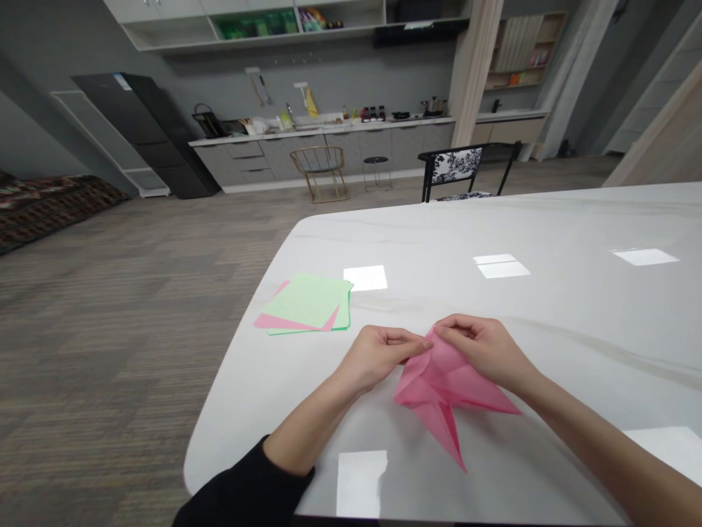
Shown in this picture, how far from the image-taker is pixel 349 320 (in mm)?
422

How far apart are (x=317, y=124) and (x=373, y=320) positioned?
3769 mm

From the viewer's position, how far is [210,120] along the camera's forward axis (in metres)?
3.136

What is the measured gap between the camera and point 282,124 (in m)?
3.233

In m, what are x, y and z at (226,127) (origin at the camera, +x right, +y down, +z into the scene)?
(-1.637, -2.392, 3.283)

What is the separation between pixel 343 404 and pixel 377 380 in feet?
0.145

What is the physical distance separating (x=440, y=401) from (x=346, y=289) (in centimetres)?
29.1

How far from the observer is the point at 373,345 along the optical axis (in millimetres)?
267

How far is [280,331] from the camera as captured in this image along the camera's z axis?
42.7 cm

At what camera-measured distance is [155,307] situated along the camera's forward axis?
164.5 centimetres

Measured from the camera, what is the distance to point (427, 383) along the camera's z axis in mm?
278

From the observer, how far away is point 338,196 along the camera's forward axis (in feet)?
9.726

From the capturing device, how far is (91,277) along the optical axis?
209.2cm

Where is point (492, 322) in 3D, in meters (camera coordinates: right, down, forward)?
(0.165, 0.091, 0.255)

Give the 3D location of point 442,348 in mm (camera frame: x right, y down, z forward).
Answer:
(115, 141, 278)
